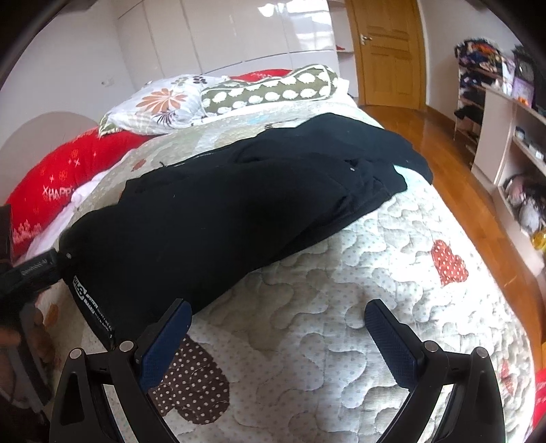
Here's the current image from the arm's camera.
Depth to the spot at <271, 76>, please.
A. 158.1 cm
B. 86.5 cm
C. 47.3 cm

B

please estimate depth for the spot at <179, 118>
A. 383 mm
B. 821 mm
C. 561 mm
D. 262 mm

C

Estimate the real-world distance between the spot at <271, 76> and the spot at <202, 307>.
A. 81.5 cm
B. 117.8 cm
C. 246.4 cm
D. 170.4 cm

B

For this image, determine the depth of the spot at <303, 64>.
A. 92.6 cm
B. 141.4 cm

B

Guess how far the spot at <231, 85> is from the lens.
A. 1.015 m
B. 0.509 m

B

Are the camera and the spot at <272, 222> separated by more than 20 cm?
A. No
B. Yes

A

